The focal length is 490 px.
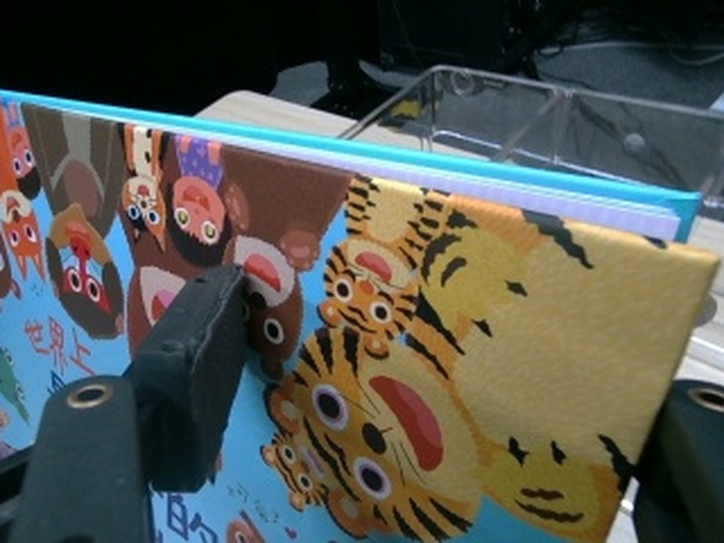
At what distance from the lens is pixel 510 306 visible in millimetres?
69

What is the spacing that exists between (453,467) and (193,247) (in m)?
0.067

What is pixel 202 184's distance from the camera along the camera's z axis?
9.5cm

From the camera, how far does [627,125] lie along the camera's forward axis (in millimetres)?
254

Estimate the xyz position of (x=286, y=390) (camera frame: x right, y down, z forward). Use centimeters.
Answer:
(-1.5, 2.4, 9.7)

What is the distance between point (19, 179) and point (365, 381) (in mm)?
148

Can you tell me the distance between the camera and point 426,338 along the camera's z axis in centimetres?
7.7

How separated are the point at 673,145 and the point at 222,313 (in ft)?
0.818

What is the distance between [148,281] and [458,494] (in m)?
0.090

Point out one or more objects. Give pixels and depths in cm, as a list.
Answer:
- picture book [324, 340]: 8.9 cm

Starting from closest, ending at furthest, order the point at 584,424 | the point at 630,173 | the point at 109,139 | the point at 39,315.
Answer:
the point at 584,424
the point at 109,139
the point at 39,315
the point at 630,173

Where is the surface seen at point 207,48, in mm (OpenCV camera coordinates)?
(-433, -623, 1341)

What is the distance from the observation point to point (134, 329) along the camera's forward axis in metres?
0.140

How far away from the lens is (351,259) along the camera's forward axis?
0.265 ft

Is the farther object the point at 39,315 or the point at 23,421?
the point at 23,421

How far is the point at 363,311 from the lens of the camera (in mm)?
83

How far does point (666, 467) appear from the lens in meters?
0.067

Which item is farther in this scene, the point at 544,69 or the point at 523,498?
the point at 544,69
